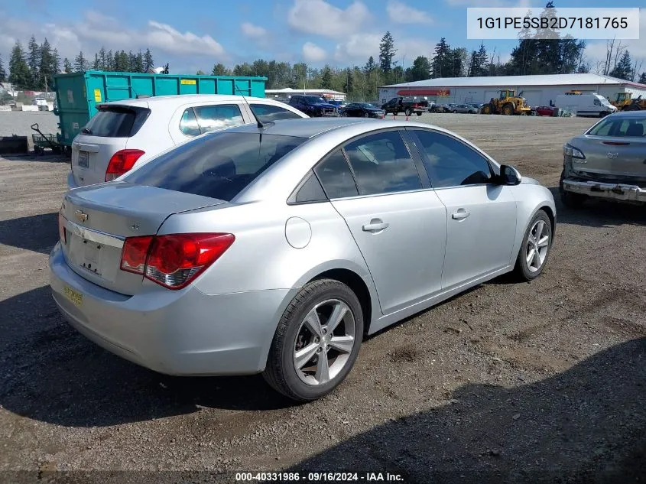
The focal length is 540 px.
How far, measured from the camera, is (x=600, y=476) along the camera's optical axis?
8.66 feet

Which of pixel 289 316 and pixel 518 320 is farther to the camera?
pixel 518 320

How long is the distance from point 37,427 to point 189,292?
1.26 meters

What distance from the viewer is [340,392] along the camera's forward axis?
135 inches

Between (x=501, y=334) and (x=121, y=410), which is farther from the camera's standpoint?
(x=501, y=334)

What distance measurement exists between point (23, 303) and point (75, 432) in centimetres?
226

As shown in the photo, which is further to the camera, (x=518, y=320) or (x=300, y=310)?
(x=518, y=320)

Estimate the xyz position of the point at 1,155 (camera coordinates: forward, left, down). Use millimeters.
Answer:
(16984, 10104, -2718)

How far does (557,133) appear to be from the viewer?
92.5ft

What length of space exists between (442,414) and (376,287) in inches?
34.8

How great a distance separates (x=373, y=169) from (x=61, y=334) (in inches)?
106

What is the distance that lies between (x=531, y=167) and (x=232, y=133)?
40.1ft

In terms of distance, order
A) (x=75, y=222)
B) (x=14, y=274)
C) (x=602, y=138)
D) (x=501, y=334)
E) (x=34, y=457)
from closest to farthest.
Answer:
(x=34, y=457) < (x=75, y=222) < (x=501, y=334) < (x=14, y=274) < (x=602, y=138)

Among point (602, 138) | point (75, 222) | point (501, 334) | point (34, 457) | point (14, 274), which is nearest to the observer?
point (34, 457)

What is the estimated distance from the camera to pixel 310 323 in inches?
124

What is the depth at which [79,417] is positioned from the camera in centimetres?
313

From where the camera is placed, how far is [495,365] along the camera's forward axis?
375 cm

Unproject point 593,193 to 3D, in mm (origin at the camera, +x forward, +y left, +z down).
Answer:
(8016, -4019, -727)

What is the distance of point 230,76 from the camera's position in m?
15.7

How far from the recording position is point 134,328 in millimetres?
2781

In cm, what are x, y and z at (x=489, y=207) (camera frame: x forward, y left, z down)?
(449, -139, -29)

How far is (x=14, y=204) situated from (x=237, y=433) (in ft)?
26.8

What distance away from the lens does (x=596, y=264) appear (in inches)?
236
